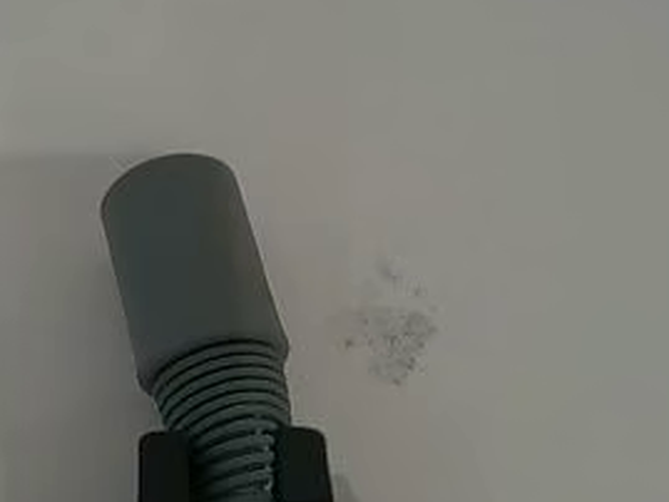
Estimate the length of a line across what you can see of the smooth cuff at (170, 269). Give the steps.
Physical size ≈ 2.7 cm
Endpoints: (118, 284), (254, 246)
Apparent size = √((254 − 118)² + (284 − 246)²) = 141 px
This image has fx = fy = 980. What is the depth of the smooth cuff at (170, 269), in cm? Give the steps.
Depth = focal length × physical size ÷ apparent size = 980 × 2.7 ÷ 141 = 18.8 cm
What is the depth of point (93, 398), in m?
0.21
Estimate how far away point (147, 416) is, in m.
0.21
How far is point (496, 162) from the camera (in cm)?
23.3
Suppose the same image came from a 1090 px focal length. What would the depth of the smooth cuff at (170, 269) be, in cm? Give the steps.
Depth = focal length × physical size ÷ apparent size = 1090 × 2.7 ÷ 141 = 20.9 cm
